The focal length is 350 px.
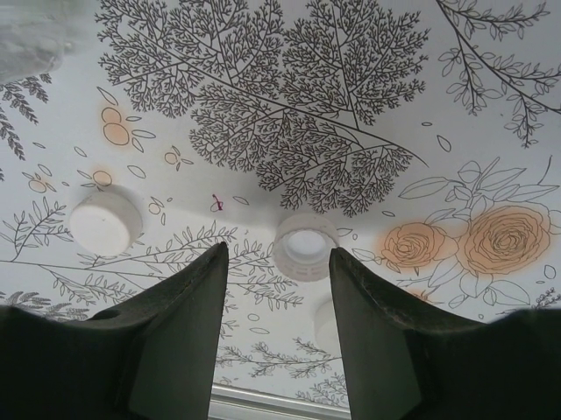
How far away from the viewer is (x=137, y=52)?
0.13m

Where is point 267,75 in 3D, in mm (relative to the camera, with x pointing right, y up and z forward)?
(-5, 50, 129)

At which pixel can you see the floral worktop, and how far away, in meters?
[490, 105], 0.128 meters

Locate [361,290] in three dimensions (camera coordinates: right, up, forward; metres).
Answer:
(0.022, -0.022, 0.093)

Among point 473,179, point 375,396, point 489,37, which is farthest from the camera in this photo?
point 473,179

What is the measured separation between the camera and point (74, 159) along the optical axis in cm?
15.3

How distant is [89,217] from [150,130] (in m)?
0.05

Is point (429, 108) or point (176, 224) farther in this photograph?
point (176, 224)

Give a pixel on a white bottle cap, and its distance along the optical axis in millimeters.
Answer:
(304, 244), 155 millimeters

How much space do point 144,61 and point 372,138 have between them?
0.09 meters

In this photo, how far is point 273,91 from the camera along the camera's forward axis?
0.13 meters

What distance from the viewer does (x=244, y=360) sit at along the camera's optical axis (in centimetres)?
21.4

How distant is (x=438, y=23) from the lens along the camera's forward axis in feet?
0.38

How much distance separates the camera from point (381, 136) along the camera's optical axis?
0.452ft

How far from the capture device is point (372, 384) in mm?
78

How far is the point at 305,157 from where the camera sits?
14.5 centimetres

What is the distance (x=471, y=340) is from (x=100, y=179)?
16.0 cm

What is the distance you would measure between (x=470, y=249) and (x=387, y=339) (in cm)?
11.6

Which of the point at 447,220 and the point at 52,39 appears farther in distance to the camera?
the point at 447,220
